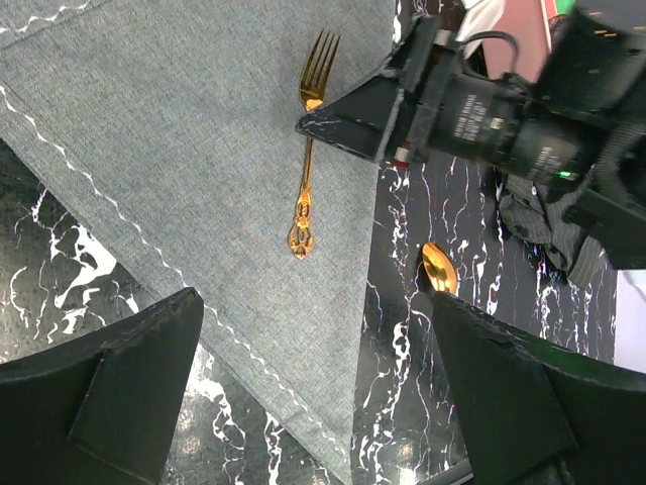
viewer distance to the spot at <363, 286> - 39 centimetres
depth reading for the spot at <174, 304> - 12 centimetres
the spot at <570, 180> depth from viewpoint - 25 centimetres
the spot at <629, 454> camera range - 6 centimetres
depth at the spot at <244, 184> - 34 centimetres
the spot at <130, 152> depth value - 29 centimetres
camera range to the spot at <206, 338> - 32 centimetres
